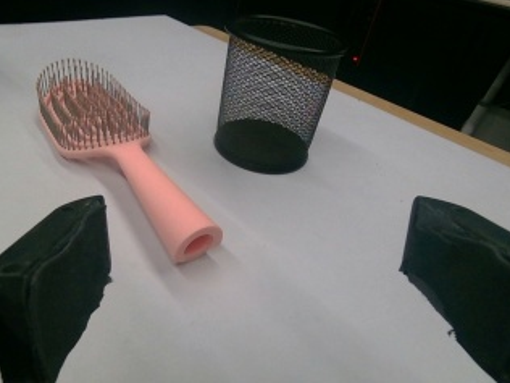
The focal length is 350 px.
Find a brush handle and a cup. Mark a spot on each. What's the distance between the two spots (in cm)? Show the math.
Brush handle: pixel (189, 233), depth: about 17.7 cm
Cup: pixel (284, 55), depth: about 22.5 cm
Offset across the image: about 12.2 cm
Depth offset = 22.5 - 17.7 = 4.8 cm
Straight-line distance = sqrt(offset across the image^2 + depth offset^2) = sqrt(12.2^2 + 4.8^2) = 13.1 cm
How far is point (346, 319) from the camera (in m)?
0.183
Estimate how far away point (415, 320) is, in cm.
18.7
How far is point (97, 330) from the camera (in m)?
0.161
